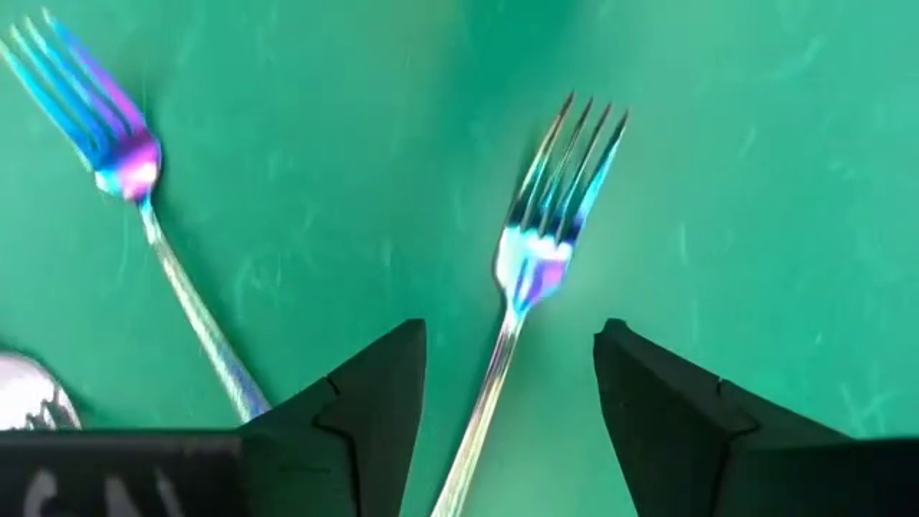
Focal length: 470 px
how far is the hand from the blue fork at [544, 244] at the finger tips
59 mm

